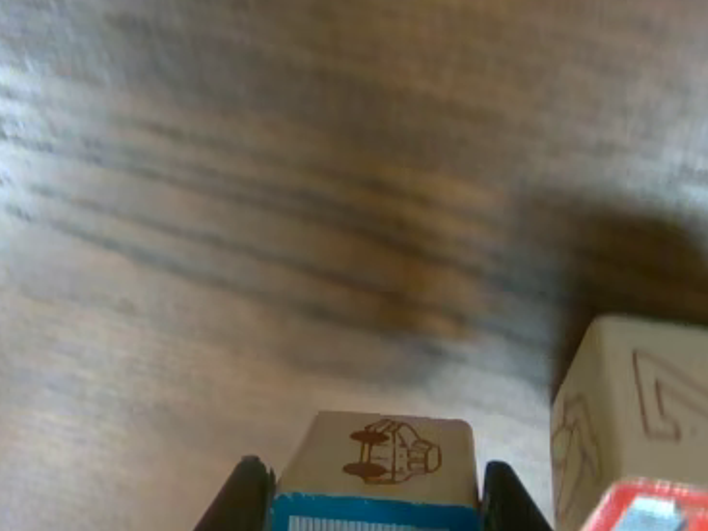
What is the direct line distance between the red-marked cube at x=695, y=452 and the blue-marked cube at x=379, y=524? I need it in metres. Format: JSON
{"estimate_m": 0.044}
Check: pixel x=344, y=365 nearer than 0.3 m to camera? Format: JSON
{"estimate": true}
How far does the camera sit from pixel x=259, y=226? I need it in metres. Format: JSON
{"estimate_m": 0.103}
